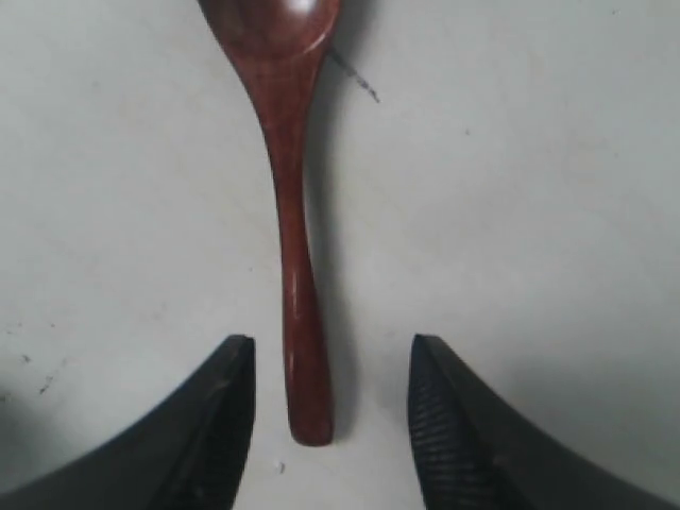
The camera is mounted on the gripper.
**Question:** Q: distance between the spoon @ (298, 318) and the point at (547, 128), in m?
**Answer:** 0.092

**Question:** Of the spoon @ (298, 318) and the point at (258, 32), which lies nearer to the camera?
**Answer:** point at (258, 32)

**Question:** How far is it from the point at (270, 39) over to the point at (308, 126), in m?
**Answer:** 0.030

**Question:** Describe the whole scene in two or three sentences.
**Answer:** A glossy reddish-brown spoon rests on a whitish surface with a few dark scuffs and specks. Its bowl is cut off by the top edge of the photo, and its handle points down between two black gripper fingers. A soft shadow falls along the right side of the handle.

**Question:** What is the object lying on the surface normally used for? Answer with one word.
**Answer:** Eating

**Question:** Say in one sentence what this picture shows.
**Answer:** A reddish-brown spoon lies on a pale, marked surface, with its handle end between two dark gripper fingers.

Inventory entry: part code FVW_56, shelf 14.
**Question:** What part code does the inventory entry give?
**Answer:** The part code is FVW_56.

